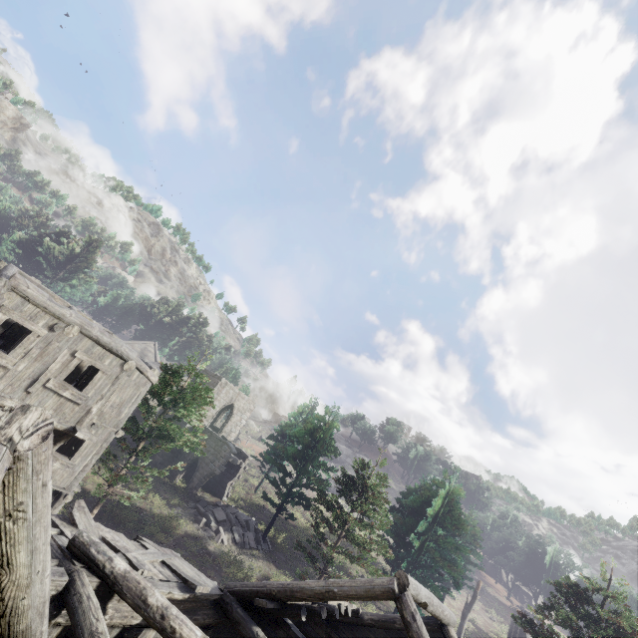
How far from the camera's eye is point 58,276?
4447 cm

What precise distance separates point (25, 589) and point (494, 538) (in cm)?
8874

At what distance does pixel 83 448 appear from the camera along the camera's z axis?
13.3 metres

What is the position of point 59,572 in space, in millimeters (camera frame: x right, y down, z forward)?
(-4945, 4831, 6074)

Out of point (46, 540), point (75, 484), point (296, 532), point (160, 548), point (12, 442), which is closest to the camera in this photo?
point (12, 442)

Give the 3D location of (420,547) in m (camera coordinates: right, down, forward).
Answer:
(7.39, 16.71, 23.30)

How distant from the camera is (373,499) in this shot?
18.9m

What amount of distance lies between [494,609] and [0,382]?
66544mm

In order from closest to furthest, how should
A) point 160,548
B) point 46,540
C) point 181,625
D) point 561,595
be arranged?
point 46,540 < point 181,625 < point 160,548 < point 561,595

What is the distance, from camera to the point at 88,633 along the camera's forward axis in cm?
532

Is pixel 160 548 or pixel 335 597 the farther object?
pixel 160 548

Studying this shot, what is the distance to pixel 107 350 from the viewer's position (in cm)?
1163

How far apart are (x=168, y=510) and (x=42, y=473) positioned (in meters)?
24.9

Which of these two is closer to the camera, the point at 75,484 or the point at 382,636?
the point at 382,636

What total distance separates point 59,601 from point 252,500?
29.1 metres

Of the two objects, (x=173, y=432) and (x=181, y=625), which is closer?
(x=181, y=625)

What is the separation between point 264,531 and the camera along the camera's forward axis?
24.1 meters

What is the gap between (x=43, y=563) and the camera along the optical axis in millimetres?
2766

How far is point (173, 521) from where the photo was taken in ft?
69.1

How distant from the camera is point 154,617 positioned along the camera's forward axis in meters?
6.32

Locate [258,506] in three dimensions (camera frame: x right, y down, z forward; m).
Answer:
(-5.92, 18.44, 31.30)

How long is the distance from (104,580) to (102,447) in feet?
29.0

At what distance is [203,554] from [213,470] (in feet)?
26.1
